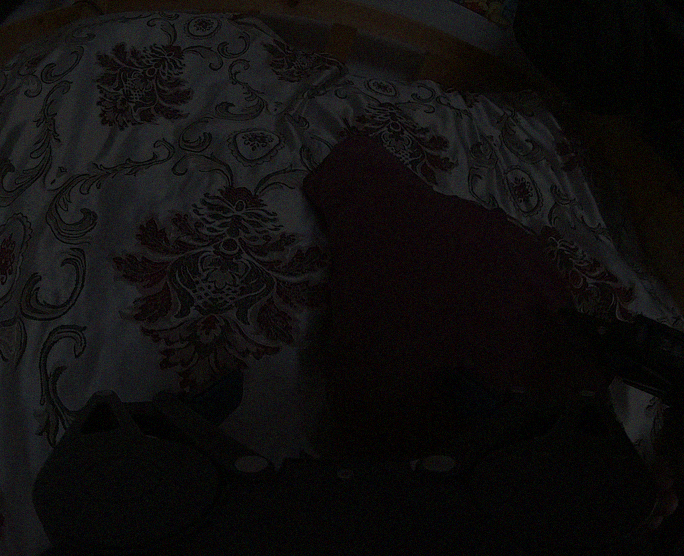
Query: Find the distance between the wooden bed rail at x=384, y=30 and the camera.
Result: 43.5cm
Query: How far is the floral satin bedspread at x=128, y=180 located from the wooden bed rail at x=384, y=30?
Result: 51.3cm
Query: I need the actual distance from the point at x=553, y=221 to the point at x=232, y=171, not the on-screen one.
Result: 38.2cm
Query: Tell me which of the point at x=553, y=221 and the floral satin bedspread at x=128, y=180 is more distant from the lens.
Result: the point at x=553, y=221
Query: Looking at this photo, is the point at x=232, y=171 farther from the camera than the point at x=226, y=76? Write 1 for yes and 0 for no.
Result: 0
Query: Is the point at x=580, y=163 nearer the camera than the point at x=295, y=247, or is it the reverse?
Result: the point at x=295, y=247
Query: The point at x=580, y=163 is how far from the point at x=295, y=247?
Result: 50.1cm
